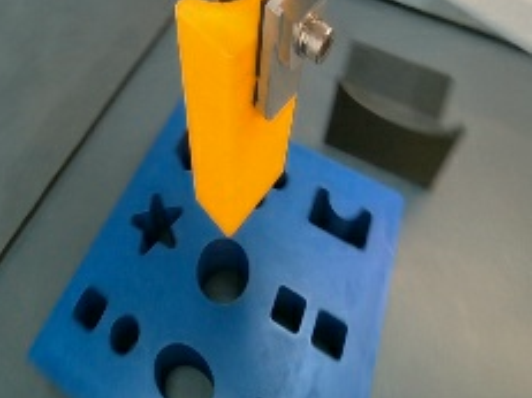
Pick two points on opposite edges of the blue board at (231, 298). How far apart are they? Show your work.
Real size ≈ 23.1 cm
Opposite edges: (88, 253), (376, 345)
Size in pixels = sqrt((376 - 88)^2 + (345 - 253)^2) = 302 px
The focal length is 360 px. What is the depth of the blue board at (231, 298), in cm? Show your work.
Distance from the camera = focal length * real size / size in pixels = 360 * 23.1 / 302 = 27.5 cm
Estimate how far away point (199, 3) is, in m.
0.130
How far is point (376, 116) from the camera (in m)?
0.358
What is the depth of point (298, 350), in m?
0.261
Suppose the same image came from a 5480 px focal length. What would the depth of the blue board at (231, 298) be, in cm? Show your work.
Distance from the camera = focal length * real size / size in pixels = 5480 * 23.1 / 302 = 419.2 cm
